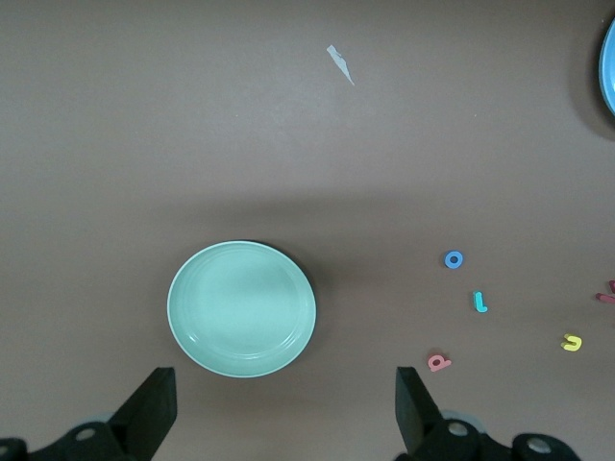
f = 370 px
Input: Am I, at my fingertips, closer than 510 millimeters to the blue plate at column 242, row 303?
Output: yes
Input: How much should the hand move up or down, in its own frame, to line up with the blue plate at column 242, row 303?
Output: down 63 millimeters
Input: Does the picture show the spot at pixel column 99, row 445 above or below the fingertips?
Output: below
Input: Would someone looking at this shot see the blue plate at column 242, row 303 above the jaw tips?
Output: yes
